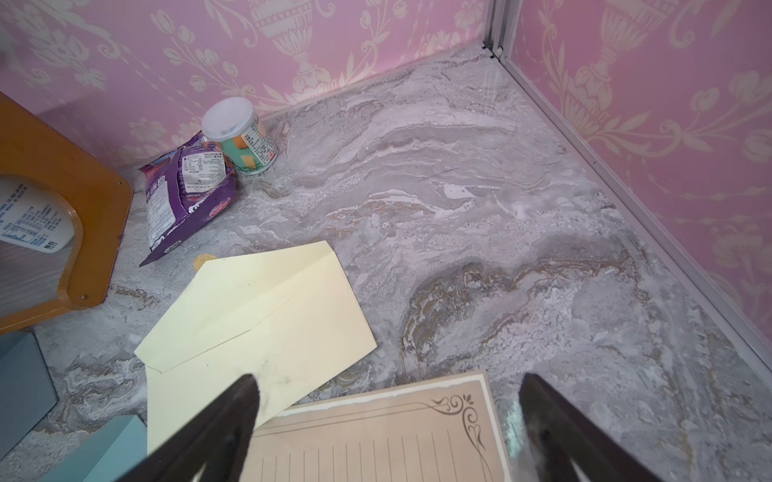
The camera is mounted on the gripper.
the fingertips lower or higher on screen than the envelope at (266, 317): lower
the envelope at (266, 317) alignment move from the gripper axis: 127 mm to the left, then 109 mm down
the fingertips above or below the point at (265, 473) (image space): above
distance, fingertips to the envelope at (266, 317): 228 mm
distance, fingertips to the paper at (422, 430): 149 mm
